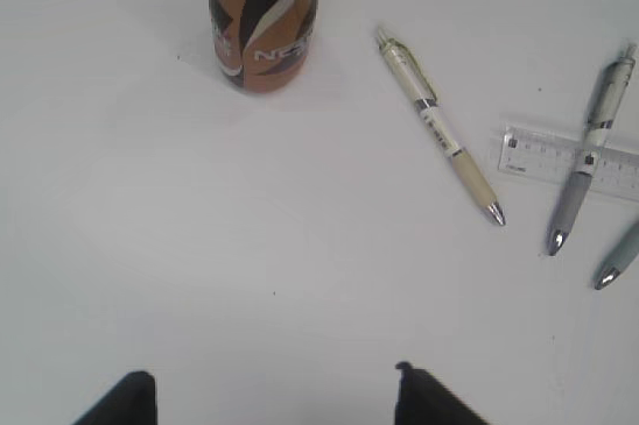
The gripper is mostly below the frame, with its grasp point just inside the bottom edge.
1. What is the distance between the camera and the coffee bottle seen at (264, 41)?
29 cm
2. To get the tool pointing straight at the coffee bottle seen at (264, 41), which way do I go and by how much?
1 cm left; 7 cm up
